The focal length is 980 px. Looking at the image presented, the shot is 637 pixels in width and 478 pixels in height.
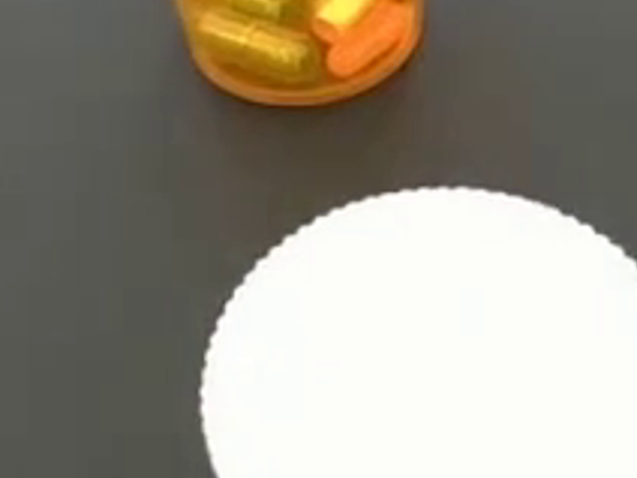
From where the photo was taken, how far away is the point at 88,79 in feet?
0.513

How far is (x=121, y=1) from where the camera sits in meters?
0.166

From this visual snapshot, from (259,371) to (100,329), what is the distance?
0.253ft

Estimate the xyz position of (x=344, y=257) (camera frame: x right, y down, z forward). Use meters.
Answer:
(0.002, 0.001, 0.060)

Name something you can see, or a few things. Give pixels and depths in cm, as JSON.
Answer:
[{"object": "white cap", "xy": [449, 410], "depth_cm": 5.4}]

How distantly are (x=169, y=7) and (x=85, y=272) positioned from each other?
0.051 meters

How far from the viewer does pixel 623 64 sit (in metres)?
0.148

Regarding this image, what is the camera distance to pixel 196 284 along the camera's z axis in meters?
0.132

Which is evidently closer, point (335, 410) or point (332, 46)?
point (335, 410)

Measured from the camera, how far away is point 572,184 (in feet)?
0.447

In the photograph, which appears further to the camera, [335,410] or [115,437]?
[115,437]

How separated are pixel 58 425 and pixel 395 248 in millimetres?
75

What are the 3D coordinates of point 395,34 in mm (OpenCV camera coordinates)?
(11, -29, 146)

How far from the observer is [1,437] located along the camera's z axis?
0.399 feet

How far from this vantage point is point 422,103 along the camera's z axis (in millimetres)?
147

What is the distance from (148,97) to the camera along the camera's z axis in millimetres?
153

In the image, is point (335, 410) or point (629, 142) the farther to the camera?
point (629, 142)
